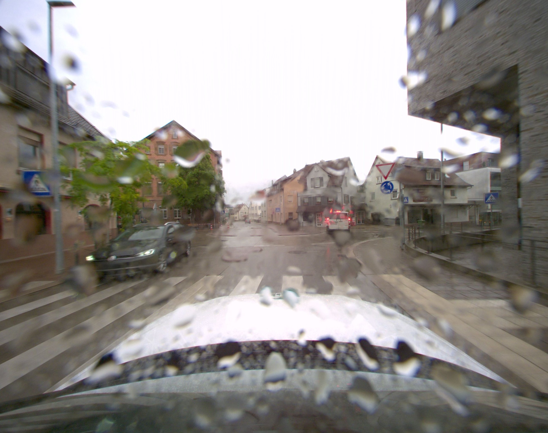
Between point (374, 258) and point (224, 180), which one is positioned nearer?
point (374, 258)

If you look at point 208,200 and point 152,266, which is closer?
point 152,266

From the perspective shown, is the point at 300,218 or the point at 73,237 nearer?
the point at 73,237

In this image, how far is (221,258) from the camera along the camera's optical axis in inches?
294

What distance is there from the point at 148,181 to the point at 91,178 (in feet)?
9.71

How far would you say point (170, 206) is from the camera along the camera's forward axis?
30.2 m

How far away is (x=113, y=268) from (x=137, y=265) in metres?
0.50

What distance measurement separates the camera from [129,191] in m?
8.48

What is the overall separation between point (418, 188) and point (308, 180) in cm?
1444

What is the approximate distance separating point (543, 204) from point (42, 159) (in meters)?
18.7

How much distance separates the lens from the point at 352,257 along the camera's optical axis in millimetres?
7006

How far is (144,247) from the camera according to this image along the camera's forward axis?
5504 millimetres

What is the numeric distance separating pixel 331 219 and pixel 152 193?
29571 mm

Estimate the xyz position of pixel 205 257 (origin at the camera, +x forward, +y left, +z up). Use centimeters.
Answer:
(794, 282, -161)

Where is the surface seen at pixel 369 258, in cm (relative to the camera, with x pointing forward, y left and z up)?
(678, -304, -142)

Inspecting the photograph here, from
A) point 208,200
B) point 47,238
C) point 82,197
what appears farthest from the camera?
point 208,200

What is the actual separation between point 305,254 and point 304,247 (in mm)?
2032

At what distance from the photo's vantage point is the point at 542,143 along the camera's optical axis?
202 inches

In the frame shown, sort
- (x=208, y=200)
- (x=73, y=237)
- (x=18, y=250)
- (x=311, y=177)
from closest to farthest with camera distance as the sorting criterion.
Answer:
(x=18, y=250) → (x=73, y=237) → (x=208, y=200) → (x=311, y=177)

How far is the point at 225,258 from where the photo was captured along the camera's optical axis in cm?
724

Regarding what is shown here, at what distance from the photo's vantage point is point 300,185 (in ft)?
104

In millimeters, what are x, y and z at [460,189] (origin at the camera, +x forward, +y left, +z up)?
(29066, -25875, 3665)

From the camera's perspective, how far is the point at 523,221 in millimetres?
5451
